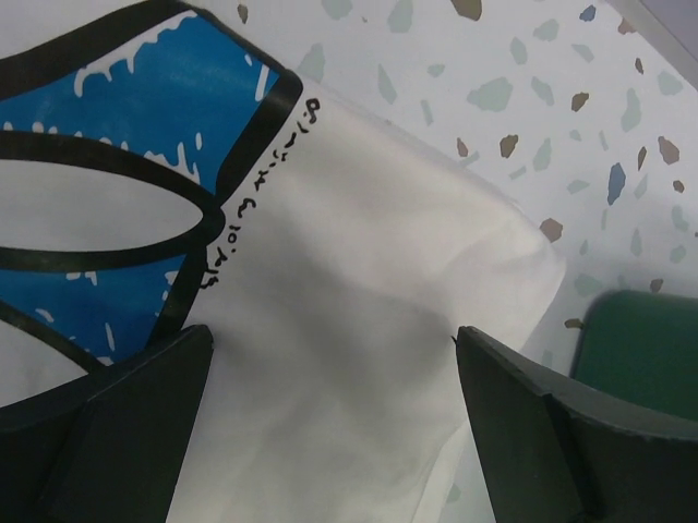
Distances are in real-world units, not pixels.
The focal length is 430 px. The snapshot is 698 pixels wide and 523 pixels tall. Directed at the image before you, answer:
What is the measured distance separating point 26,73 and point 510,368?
0.155m

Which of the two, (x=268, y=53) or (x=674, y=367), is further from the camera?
(x=674, y=367)

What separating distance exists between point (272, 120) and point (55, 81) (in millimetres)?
63

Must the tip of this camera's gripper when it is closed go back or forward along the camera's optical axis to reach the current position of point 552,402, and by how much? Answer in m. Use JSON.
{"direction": "back", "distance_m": 0.066}

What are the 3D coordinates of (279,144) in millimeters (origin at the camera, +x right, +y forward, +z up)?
(-26, 143, 41)

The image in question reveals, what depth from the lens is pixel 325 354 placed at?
164 millimetres

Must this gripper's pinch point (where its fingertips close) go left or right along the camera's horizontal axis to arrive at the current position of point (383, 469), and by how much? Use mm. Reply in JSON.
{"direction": "right", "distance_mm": 19}

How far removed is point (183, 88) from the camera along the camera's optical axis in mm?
131

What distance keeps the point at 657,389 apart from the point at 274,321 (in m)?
0.165

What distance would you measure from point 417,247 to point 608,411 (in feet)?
0.331

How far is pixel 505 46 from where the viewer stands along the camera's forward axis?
0.188 m

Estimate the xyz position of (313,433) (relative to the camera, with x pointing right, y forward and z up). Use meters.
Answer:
(-0.017, 0.166, -0.066)

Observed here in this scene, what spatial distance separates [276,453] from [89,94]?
13.9 cm

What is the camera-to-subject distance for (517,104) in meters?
0.194

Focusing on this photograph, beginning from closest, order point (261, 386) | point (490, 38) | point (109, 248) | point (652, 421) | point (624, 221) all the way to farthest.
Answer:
point (652, 421), point (109, 248), point (261, 386), point (490, 38), point (624, 221)

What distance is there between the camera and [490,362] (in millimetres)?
114

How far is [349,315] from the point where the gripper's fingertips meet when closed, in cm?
1.8

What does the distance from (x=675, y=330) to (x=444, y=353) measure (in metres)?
0.101

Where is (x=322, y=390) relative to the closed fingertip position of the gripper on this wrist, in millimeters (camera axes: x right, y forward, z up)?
(-5, 18, -25)

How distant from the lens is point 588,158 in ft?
0.702

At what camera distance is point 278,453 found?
164mm

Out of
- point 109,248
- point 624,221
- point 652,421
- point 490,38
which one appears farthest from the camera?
point 624,221

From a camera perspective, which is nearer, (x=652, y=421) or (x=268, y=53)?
(x=652, y=421)

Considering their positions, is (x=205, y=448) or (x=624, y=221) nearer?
(x=205, y=448)

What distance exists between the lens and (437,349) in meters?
0.175

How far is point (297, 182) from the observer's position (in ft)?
0.491

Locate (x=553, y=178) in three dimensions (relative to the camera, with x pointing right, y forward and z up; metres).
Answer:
(0.097, 0.207, 0.043)
